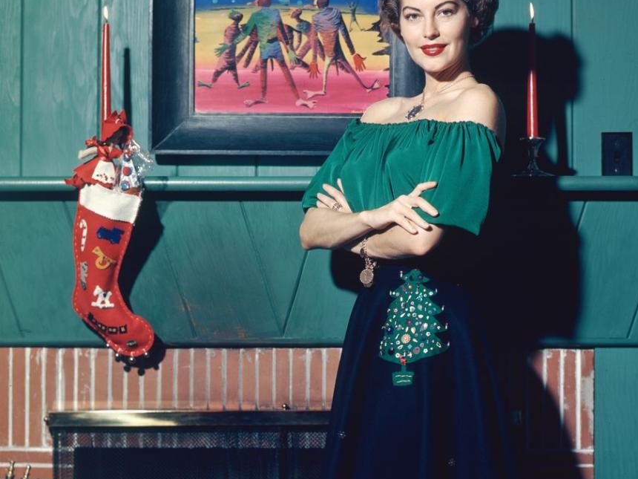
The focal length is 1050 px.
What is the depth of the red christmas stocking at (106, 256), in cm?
229.5
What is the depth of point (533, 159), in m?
2.309
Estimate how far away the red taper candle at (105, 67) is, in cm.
226.6
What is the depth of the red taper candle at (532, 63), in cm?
228.1
